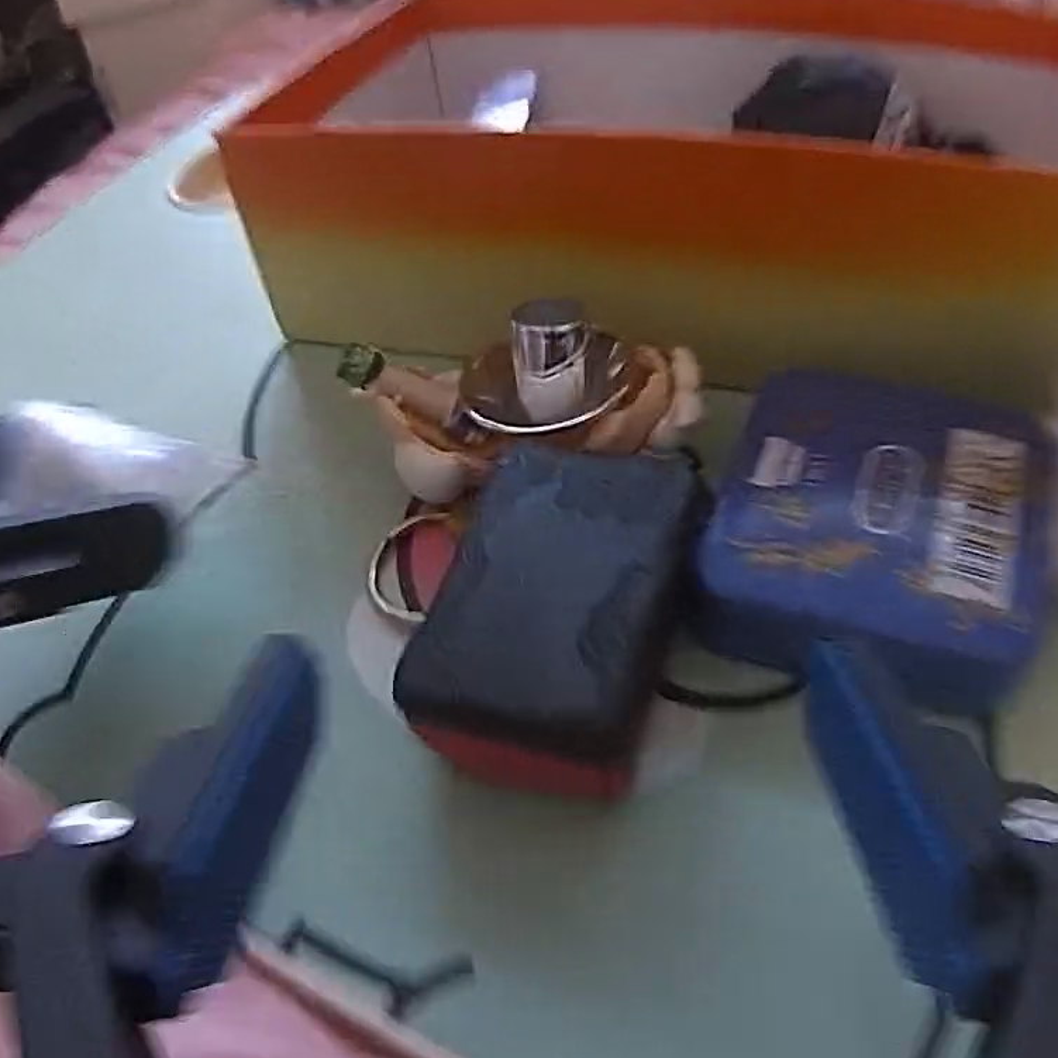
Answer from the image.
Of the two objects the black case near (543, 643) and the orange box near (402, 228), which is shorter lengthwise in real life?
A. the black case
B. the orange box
A
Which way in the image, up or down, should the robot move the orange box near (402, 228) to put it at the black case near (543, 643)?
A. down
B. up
A
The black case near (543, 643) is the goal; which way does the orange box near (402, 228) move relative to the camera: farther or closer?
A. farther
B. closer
B
